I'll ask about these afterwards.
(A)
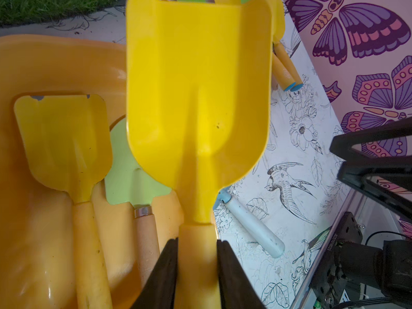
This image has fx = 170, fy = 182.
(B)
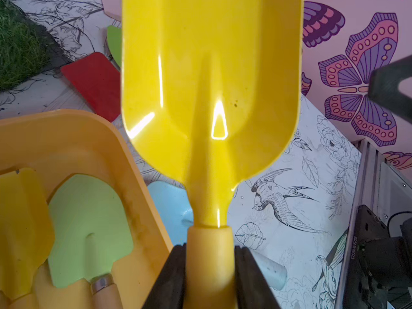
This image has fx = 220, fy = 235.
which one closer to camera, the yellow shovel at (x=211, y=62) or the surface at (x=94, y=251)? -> The yellow shovel at (x=211, y=62).
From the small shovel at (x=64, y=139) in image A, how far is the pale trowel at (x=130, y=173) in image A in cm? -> 6.7 centimeters.
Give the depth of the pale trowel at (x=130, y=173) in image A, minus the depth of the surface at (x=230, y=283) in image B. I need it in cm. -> 11.9 centimeters.
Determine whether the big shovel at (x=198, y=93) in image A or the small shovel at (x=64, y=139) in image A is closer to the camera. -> The big shovel.
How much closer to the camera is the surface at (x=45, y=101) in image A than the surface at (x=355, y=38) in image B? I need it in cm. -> 28.8 centimeters.
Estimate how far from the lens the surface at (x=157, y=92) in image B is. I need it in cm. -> 9.1 centimeters.
